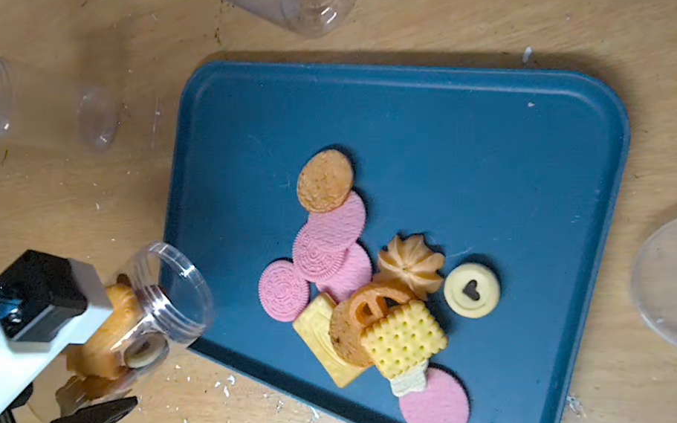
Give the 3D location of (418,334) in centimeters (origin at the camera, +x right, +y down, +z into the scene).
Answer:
(4.6, 7.0, 31.1)

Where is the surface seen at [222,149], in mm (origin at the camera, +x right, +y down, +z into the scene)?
(-95, -46, 399)

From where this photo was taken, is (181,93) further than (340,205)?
Yes

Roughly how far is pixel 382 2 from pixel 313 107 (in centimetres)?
7.5

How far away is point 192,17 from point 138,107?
90mm

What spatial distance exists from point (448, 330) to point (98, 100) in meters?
0.353

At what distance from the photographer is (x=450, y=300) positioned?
0.316 meters

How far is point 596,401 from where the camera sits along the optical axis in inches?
11.55

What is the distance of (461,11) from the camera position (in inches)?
12.95

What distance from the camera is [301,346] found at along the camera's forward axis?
0.365m

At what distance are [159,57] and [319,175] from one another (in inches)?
7.73

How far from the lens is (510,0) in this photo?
0.319 meters

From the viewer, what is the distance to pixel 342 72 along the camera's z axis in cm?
35.4

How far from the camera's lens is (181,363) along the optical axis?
1.364 feet

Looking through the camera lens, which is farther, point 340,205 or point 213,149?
point 213,149

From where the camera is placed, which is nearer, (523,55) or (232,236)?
(523,55)

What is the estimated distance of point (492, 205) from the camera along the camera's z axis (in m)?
0.316
